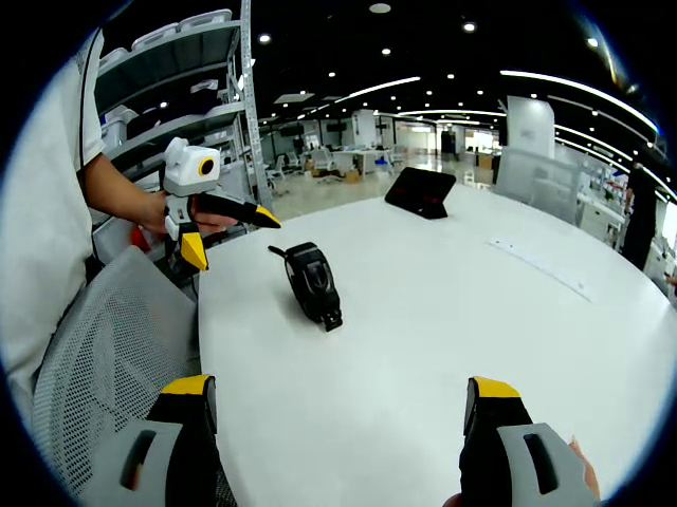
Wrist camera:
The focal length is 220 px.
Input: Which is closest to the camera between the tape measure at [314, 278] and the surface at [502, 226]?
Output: The tape measure at [314, 278]
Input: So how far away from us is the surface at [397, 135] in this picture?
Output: 4.938 metres
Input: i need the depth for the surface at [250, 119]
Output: 0.762 metres
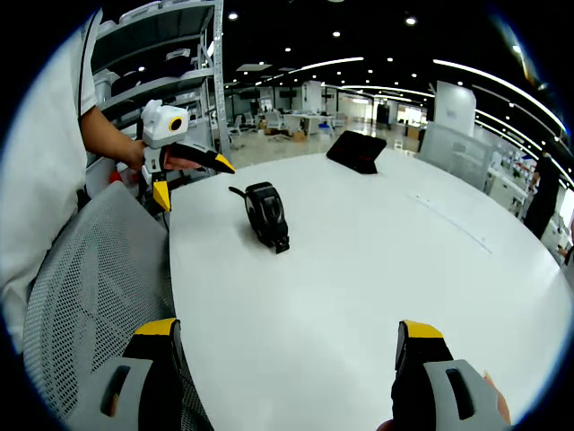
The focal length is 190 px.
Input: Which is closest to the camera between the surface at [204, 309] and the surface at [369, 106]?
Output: The surface at [204, 309]
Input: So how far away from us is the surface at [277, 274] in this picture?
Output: 0.253 metres
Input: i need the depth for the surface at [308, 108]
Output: 4.805 metres
